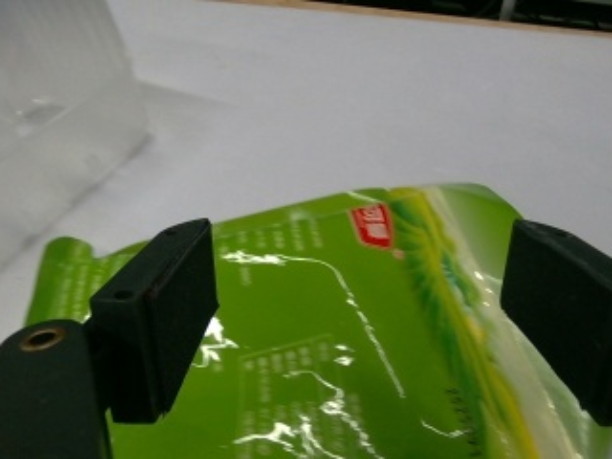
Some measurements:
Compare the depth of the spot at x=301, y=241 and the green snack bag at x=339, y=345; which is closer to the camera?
The green snack bag at x=339, y=345.
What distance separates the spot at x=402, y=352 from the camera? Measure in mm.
About 138 millimeters.
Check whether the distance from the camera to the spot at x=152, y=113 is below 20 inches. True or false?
True.
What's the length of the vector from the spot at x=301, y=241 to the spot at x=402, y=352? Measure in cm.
About 5.9 centimeters.
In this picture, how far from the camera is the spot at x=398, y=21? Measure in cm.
About 36.7 centimeters.
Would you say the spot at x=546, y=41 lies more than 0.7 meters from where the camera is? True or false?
False.
